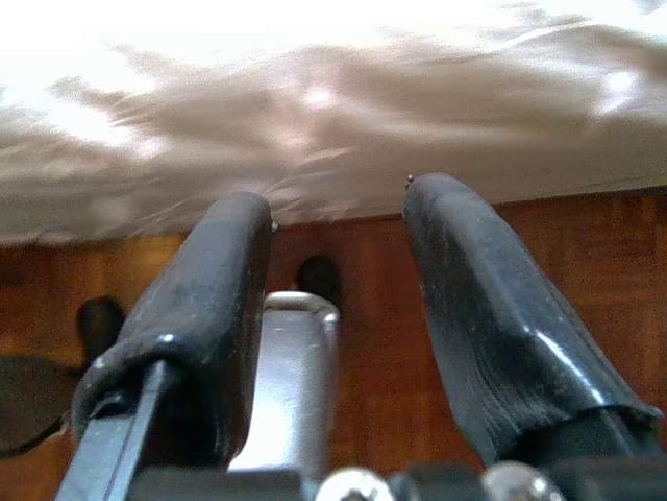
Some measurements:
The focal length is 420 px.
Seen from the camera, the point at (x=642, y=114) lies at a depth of 25.7cm.
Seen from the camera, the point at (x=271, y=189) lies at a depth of 31.0cm.
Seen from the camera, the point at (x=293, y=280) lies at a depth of 68.4cm.
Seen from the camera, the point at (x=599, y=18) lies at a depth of 22.9cm.
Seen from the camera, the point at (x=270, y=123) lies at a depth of 25.6cm.
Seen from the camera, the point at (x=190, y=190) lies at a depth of 30.7cm.
